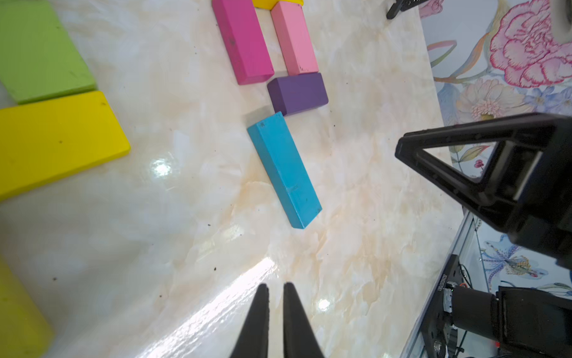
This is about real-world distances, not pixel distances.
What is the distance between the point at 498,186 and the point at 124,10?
0.822 ft

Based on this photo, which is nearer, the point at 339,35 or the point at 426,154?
the point at 426,154

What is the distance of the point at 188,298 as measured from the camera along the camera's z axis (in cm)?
13.0

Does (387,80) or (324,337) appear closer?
(324,337)

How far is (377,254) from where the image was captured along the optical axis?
0.27 metres

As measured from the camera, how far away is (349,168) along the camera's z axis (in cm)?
25.0

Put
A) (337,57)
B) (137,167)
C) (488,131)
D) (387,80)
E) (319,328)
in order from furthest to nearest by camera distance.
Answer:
(387,80) → (337,57) → (319,328) → (488,131) → (137,167)

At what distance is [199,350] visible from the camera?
131mm

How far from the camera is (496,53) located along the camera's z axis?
1.525ft

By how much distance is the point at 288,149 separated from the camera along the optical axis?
17.2 centimetres

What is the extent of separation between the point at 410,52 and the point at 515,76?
0.25 meters

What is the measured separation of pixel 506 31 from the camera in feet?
1.46

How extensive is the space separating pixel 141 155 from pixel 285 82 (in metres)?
0.12

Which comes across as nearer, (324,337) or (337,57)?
(324,337)

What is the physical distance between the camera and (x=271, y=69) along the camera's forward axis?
0.552 feet

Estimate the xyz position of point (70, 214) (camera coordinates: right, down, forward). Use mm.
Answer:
(-104, 16, 99)

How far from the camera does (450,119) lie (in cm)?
55.2

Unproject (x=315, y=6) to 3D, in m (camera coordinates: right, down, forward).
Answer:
(0.033, -0.179, 0.235)

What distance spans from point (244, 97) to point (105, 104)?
0.09 meters

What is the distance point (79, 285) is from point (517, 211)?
242 mm

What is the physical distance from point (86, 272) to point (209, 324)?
2.95 inches

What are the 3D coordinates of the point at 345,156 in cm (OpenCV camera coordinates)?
(6.7, -2.4, 24.6)

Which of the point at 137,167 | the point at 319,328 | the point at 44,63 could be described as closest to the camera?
the point at 44,63
